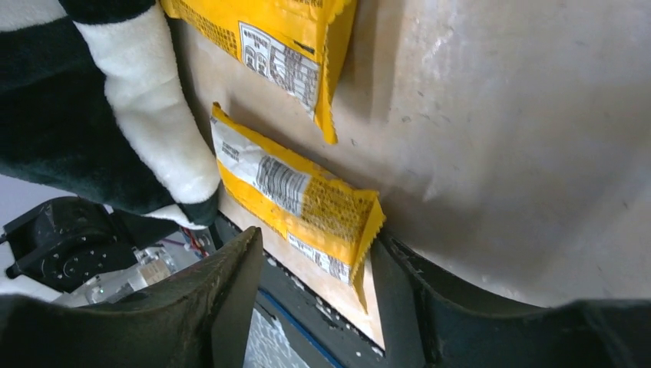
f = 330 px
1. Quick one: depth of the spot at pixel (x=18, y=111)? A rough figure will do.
17 centimetres
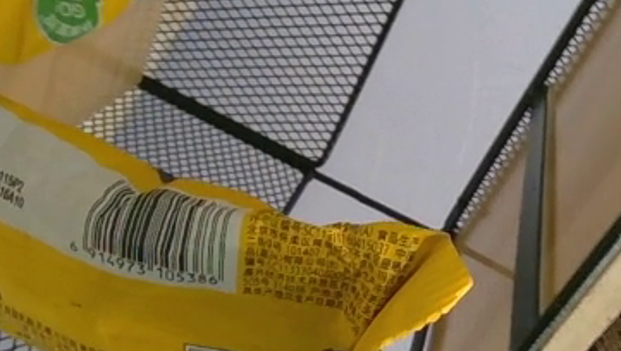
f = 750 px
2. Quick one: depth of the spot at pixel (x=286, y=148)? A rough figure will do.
31 centimetres
